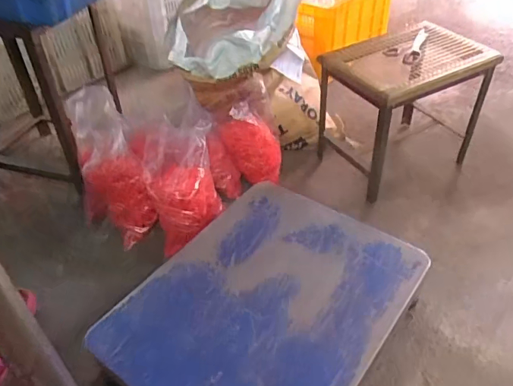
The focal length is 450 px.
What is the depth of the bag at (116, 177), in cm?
103.6
